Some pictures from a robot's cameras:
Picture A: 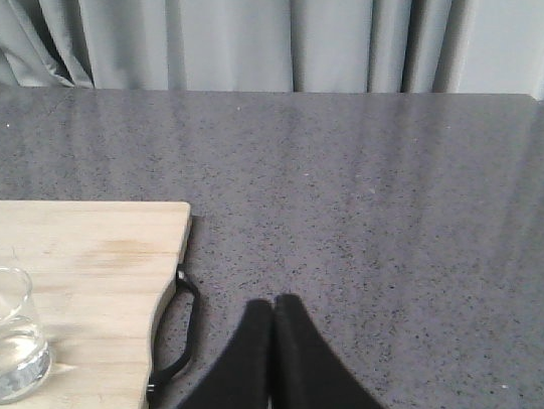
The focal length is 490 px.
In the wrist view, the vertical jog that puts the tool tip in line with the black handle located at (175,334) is 13.6 centimeters down.
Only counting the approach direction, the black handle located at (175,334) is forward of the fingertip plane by 18.7 centimeters.
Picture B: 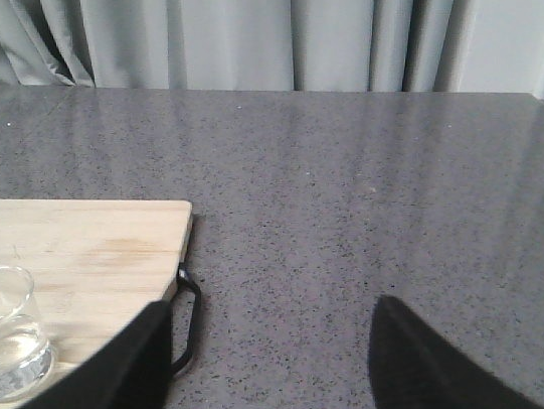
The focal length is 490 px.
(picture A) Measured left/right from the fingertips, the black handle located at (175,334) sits 6.9 centimeters left.
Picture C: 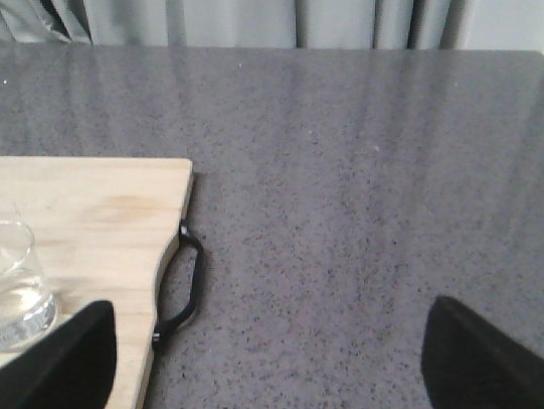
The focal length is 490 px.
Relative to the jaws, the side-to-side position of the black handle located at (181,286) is 6.5 centimeters left.
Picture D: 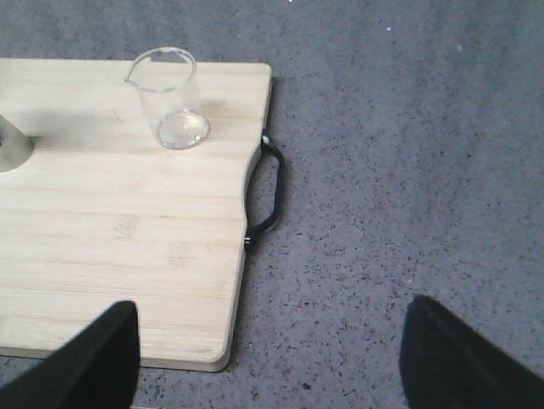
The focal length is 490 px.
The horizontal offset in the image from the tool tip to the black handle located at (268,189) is 0.4 centimeters left.
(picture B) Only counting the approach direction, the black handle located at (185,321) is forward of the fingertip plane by 19.8 centimeters.
